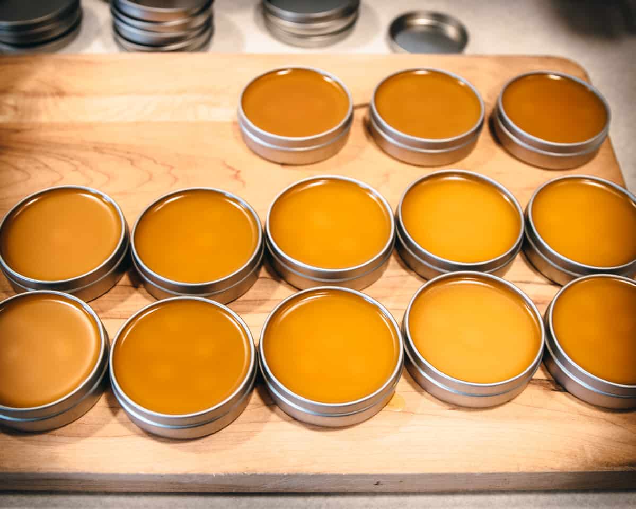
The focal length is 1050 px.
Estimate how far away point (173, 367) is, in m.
0.516
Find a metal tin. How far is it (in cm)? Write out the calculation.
Location: (197, 418)
Endpoints: (126, 413), (255, 376)
Apparent size = sqrt((255 - 126)**2 + (413 - 376)**2) = 134 px
True size ~ 6.4 cm
Distance from the camera = focal length * true size / apparent size = 1050 * 6.4 / 134 = 50.1 cm
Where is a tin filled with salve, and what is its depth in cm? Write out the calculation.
Location: (182, 367)
Endpoints: (112, 387), (254, 347)
Apparent size = sqrt((254 - 112)**2 + (387 - 347)**2) = 148 px
True size ~ 7.2 cm
Distance from the camera = focal length * true size / apparent size = 1050 * 7.2 / 148 = 51.1 cm
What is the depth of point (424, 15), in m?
0.777
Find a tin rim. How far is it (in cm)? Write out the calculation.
Location: (202, 411)
Endpoints: (111, 375), (255, 352)
Apparent size = sqrt((255 - 111)**2 + (375 - 352)**2) = 146 px
True size ~ 7.0 cm
Distance from the camera = focal length * true size / apparent size = 1050 * 7.0 / 146 = 50.3 cm
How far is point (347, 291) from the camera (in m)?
0.541
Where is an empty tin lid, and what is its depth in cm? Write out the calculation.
Location: (427, 33)
Endpoints: (388, 31), (467, 35)
Apparent size = sqrt((467 - 388)**2 + (35 - 31)**2) = 79 px
True size ~ 5.8 cm
Distance from the camera = focal length * true size / apparent size = 1050 * 5.8 / 79 = 77.1 cm
